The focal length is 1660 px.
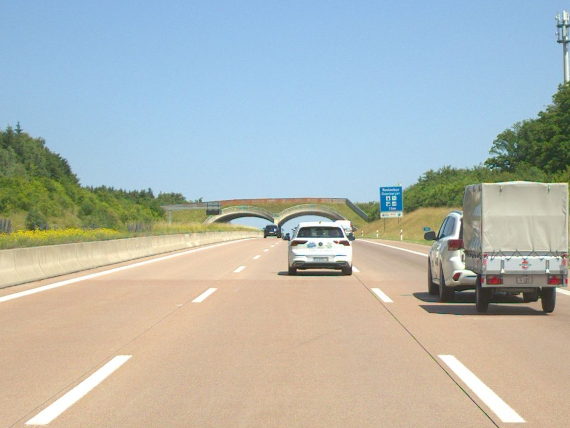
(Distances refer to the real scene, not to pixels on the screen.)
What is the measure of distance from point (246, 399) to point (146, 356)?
4431mm

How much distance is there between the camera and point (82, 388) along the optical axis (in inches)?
587

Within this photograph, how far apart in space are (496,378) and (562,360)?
2216 millimetres

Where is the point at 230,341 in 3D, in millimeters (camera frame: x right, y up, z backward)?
(-669, -1541, -20322)

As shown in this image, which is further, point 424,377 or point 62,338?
point 62,338

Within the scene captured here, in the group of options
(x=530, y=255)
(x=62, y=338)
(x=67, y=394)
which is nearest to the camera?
(x=67, y=394)

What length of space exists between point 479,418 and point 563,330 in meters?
10.1

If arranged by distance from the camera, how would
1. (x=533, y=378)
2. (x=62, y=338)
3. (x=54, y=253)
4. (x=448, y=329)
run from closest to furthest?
(x=533, y=378), (x=62, y=338), (x=448, y=329), (x=54, y=253)

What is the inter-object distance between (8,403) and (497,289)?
655 inches

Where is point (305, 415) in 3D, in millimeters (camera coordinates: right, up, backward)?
(159, -1552, -12891)

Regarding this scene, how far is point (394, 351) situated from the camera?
19.0m

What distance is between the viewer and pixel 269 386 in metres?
15.1

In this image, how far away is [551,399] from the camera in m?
14.1

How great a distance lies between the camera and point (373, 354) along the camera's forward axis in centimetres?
1854

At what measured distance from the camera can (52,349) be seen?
19.0m

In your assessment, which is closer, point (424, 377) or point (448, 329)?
point (424, 377)

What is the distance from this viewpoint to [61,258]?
43.7 meters

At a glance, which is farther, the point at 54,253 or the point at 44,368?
the point at 54,253

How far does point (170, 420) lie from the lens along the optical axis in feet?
41.3

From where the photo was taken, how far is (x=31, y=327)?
23.1 meters

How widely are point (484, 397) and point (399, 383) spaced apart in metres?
1.38

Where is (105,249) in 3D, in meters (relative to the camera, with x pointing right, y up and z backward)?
(-5.69, -1.12, -52.85)

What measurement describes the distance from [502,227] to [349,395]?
10766mm
